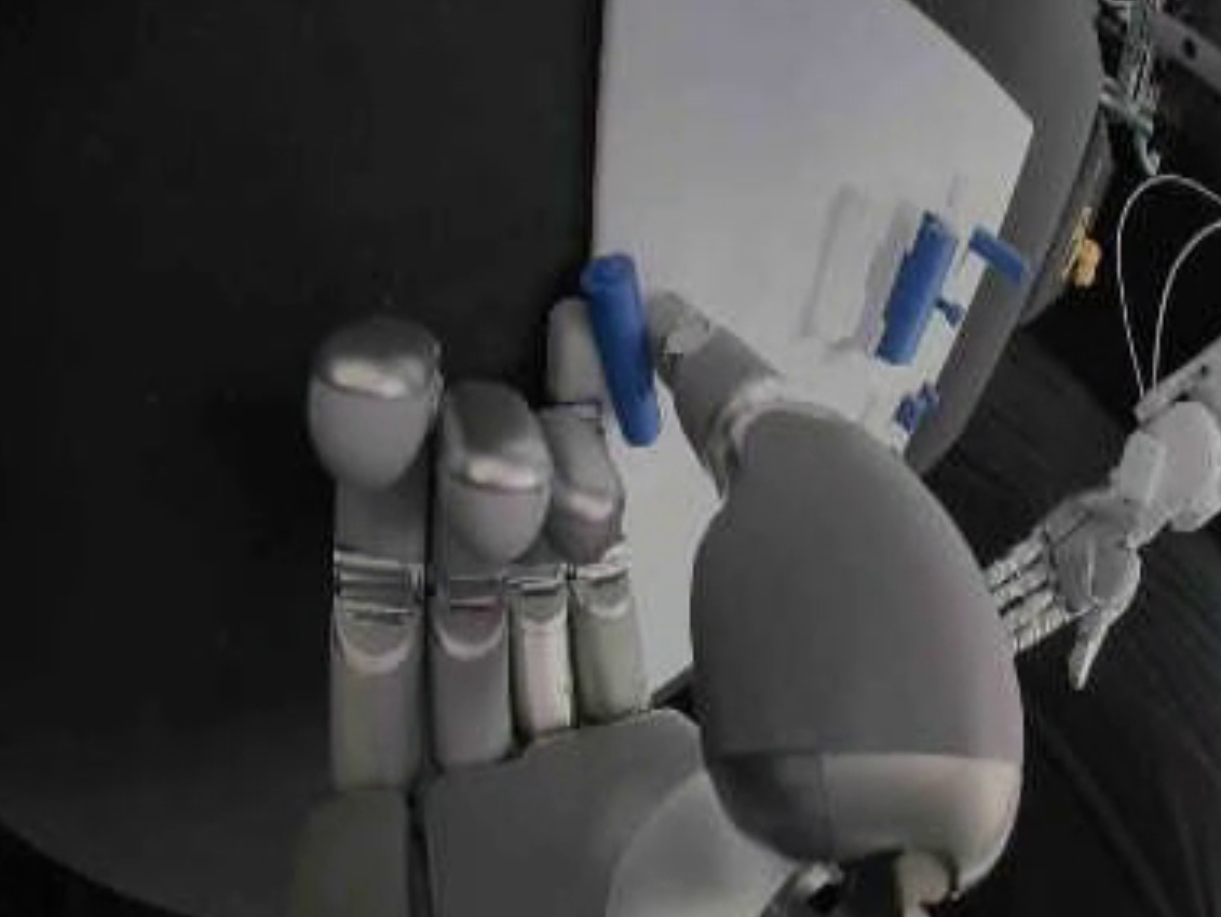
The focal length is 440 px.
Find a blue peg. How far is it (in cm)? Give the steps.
Pixel: (623, 348)
Endpoints: (602, 256), (649, 445)
Apparent span = √((649 - 602)² + (445 - 256)²) = 195 px
Physical span ≈ 5.5 cm
Depth = focal length × physical span / apparent span = 440 × 5.5 / 195 = 12.4 cm
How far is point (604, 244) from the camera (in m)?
0.118
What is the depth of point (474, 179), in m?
0.094
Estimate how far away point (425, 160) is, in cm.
8.5
